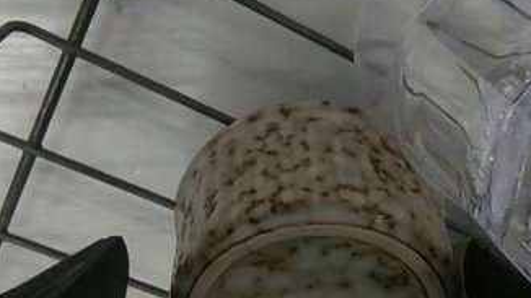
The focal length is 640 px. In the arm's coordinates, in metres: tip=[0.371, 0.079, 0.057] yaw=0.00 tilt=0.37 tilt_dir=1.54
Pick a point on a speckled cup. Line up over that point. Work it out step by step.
Speckled cup: at (308, 274)
Spot straight below the gripper: (290, 231)
Gap right in the image ≈ 0.004 m
Gap up in the image ≈ 0.002 m
Image right, in the arm's axes = (cos(yaw), sin(yaw)) = (cos(0.00), sin(0.00)) = (1.000, 0.000)
Image up, in the arm's axes = (-sin(yaw), cos(yaw)) = (0.000, 1.000)
Move = gap right · image right + gap up · image up = 0.004 · (1.000, 0.000) + 0.002 · (0.000, 1.000) = (0.004, 0.002) m
New position = tip + move = (0.371, 0.079) + (0.004, 0.002) = (0.375, 0.081) m
Distance to move = √(0.004² + 0.002²) = 0.004 m
Lined up before moving (within 0.02 m)? 0.004 < 0.02, so yes
